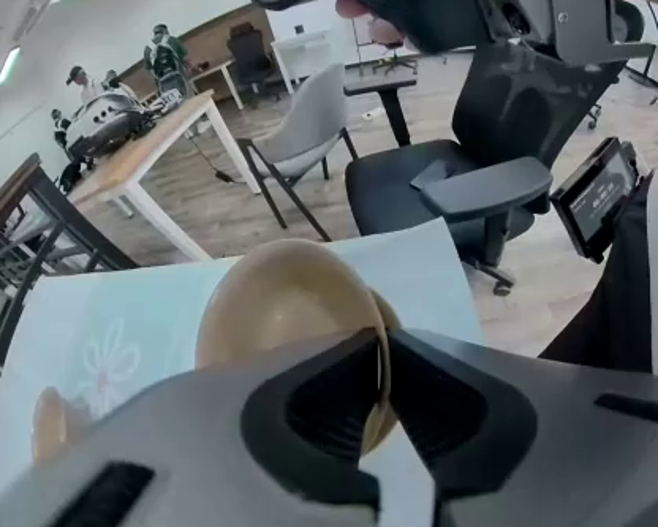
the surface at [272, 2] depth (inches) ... 2.6
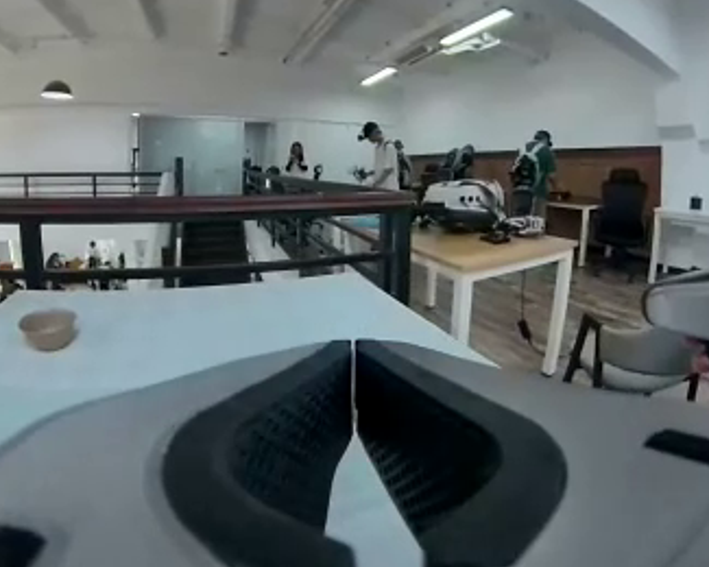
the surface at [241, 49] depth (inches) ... 173.1
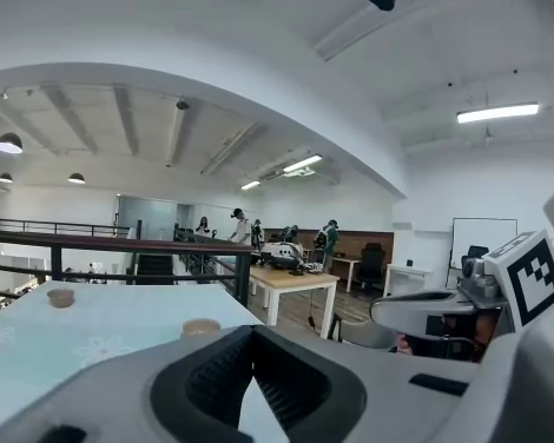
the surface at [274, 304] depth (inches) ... 48.2
